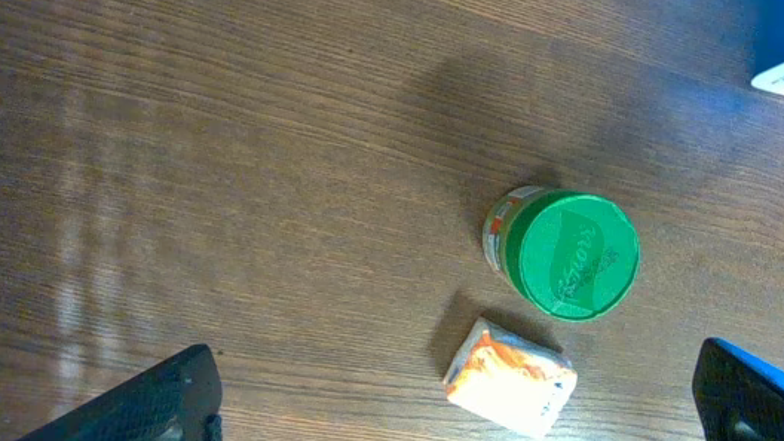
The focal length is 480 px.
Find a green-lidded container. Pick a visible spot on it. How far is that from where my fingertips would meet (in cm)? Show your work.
Where the fingertips would meet: at (455, 368), depth ≈ 9.5 cm
Green-lidded container: at (559, 235), depth ≈ 24.1 cm
Forward = object depth − fingertip depth = 24.1 − 9.5 = 14.6 cm
Right of the fingertips ≈ 5.0 cm
Down from the fingertips ≈ -1.5 cm
Straight-line distance = √(forward² + right² + down²) = √(14.6² + 5.0² + (-1.5)²) = 15.5 cm
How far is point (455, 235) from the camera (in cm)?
31.8
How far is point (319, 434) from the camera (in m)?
0.311
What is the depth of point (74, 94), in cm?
27.3
